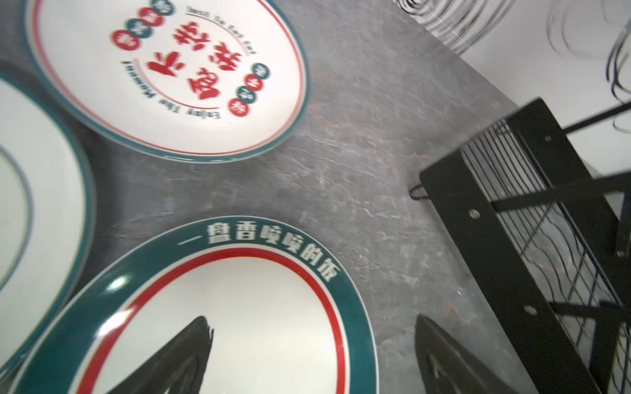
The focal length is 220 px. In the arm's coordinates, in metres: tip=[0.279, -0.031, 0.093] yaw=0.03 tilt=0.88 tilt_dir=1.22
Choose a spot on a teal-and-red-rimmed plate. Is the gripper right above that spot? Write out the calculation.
Teal-and-red-rimmed plate: at (235, 283)
Going straight down, the gripper lands at: (268, 305)
Gap right in the image: about -0.027 m
Gap up in the image: about 0.015 m
Image right, in the arm's axes = (cos(yaw), sin(yaw)) = (cos(0.03), sin(0.03)) = (1.000, 0.030)
Image up, in the arm's axes = (-sin(yaw), cos(yaw)) = (-0.030, 1.000)
Move = gap right * image right + gap up * image up = -0.027 * (1.000, 0.030) + 0.015 * (-0.030, 1.000) = (-0.027, 0.014) m
New position = tip + move = (0.279, -0.031) + (-0.027, 0.014) = (0.252, -0.017) m
Length of the move = sqrt((-0.027)^2 + 0.014^2) = 0.030 m
Lined up (within 0.02 m)? 0.030 >= 0.02, so no
